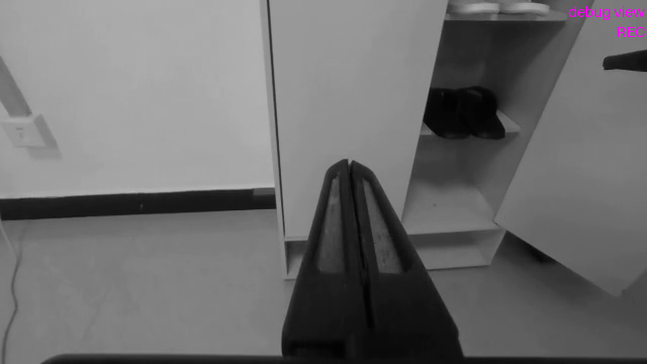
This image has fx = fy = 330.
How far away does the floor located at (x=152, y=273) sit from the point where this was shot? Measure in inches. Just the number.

33.0

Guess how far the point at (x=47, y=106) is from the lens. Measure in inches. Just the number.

30.4

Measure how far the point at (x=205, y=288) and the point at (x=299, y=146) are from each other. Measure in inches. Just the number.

18.5

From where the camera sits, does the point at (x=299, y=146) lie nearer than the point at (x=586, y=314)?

yes

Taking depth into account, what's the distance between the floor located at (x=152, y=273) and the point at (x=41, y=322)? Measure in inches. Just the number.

9.3

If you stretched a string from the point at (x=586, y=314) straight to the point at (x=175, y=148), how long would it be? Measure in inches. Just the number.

43.0

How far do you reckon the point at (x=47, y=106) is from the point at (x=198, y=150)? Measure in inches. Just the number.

13.6

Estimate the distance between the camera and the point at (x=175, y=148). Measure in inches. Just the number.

34.1

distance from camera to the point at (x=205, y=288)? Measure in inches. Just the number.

31.8

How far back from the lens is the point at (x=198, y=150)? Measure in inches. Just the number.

34.5

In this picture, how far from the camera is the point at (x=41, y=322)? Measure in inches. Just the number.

29.5

